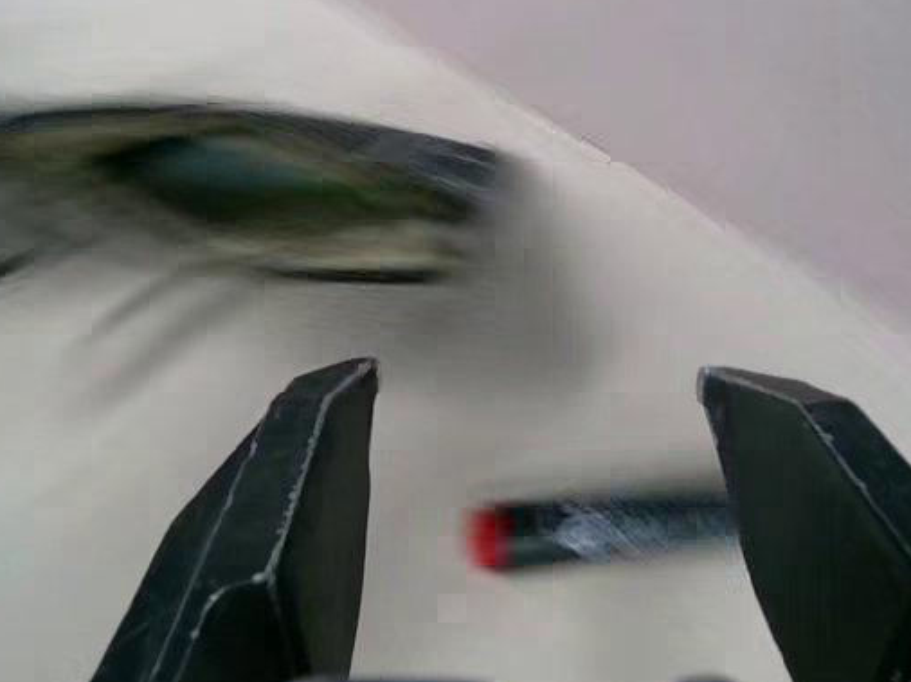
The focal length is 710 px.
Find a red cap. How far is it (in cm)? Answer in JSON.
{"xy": [488, 526], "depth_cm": 19.3}
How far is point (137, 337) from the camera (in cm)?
22.2
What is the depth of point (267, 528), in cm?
6.2
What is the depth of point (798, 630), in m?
0.074
